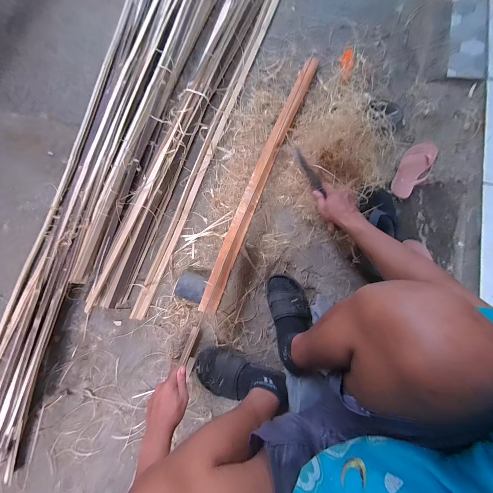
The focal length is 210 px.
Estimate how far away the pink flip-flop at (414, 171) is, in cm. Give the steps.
Opposite edges: (425, 142), (401, 199)
True size ≈ 20.9 cm
Apparent size = √((425 - 401)² + (199 - 142)²) = 62 px
Distance from the camera = focal length × true size / apparent size = 210 × 20.9 / 62 = 70.8 cm
